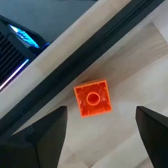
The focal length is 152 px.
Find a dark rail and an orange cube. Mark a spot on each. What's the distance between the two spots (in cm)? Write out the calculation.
Dark rail: at (77, 55), depth ≈ 14.6 cm
Orange cube: at (93, 97), depth ≈ 15.1 cm
Difference in the image plane ≈ 4.3 cm
Depth difference = 15.1 − 14.6 = 0.5 cm
Straight-line distance = √(difference in the image plane² + depth difference²) = √(4.3² + 0.5²) = 4.3 cm
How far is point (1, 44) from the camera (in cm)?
46.7
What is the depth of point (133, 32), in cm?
15.8
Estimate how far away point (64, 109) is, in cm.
10.0
